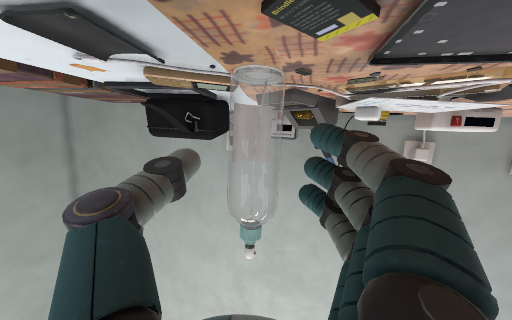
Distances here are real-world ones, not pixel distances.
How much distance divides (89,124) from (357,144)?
1296 mm

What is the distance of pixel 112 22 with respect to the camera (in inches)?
5.24

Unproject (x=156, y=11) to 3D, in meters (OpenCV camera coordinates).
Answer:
(-0.062, -0.093, 0.117)

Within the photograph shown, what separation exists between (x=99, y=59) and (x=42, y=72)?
387 millimetres

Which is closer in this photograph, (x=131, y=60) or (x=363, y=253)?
(x=363, y=253)

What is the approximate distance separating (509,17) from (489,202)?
79.6 cm

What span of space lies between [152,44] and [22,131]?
122.7 centimetres

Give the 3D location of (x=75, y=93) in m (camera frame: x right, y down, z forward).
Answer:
(-0.617, -0.227, 0.640)

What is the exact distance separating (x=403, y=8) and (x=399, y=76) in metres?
0.145

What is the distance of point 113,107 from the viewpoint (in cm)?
93.4

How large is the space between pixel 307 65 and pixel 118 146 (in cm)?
107.8

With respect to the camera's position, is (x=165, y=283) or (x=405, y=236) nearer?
(x=405, y=236)

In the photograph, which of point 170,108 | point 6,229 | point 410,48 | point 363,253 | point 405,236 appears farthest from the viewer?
point 6,229

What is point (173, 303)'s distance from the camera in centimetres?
101.5

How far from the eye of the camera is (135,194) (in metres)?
0.129

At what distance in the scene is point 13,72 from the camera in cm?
38.3

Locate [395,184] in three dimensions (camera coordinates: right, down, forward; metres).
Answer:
(0.070, 0.012, 0.094)

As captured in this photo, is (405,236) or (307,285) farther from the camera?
(307,285)

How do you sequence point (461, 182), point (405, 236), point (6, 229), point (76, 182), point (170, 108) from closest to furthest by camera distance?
point (405, 236) → point (170, 108) → point (461, 182) → point (6, 229) → point (76, 182)

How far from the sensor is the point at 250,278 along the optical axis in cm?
86.2

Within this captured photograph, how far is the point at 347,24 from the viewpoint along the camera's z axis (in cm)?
11.1

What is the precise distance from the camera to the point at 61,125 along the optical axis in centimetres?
101.2

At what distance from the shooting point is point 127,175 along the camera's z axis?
3.192 ft
